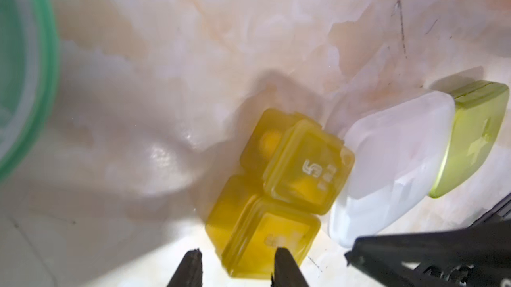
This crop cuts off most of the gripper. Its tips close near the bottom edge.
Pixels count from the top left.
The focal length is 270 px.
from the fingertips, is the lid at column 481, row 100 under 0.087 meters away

no

